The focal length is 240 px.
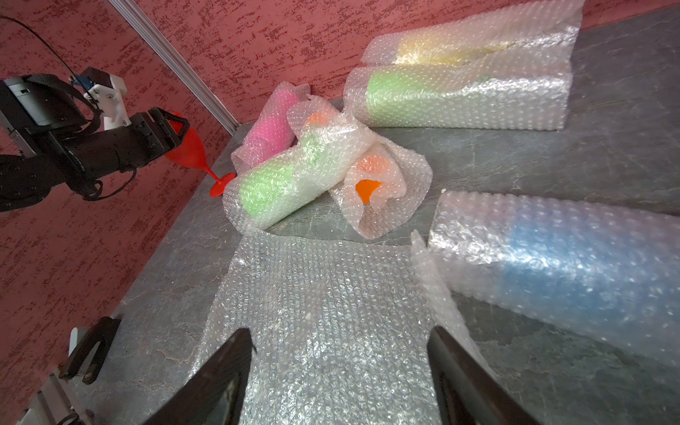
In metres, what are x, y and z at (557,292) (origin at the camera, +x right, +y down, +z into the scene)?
(0.154, 0.054, 0.165)

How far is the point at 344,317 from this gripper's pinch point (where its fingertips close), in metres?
0.21

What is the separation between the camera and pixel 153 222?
2.192 ft

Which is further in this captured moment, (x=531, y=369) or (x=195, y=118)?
(x=195, y=118)

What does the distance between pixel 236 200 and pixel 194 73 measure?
1.822 feet

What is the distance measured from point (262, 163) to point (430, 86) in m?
0.28

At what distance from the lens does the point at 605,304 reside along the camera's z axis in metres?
0.15

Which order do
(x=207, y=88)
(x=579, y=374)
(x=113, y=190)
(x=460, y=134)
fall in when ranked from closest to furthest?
(x=579, y=374) < (x=460, y=134) < (x=113, y=190) < (x=207, y=88)

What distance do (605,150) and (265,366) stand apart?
46.1 cm

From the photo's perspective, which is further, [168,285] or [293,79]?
[293,79]

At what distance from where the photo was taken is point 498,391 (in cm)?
6.4

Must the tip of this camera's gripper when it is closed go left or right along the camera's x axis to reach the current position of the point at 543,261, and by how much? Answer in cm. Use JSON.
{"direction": "right", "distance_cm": 14.5}

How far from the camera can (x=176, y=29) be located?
628mm

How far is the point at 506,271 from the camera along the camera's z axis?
179mm

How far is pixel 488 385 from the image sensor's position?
0.216 ft

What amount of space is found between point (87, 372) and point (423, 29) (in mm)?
829

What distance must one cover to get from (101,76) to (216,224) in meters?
0.30

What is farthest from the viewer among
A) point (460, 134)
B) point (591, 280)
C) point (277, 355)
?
point (460, 134)

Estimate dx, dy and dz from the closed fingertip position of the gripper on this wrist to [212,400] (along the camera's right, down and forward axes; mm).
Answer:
(-36, 1, -26)

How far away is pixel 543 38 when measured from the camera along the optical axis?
299 millimetres

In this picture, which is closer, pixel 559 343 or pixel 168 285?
pixel 559 343

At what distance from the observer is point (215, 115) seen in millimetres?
812

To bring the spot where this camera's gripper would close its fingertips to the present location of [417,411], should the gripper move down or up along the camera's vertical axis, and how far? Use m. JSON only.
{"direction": "down", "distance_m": 0.121}

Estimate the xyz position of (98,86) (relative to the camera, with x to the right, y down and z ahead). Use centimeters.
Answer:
(-36.8, -17.6, 36.8)

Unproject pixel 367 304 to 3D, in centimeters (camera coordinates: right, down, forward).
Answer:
(3.8, 10.8, 28.7)

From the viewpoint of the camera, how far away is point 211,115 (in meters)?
0.81

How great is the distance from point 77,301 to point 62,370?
0.18m
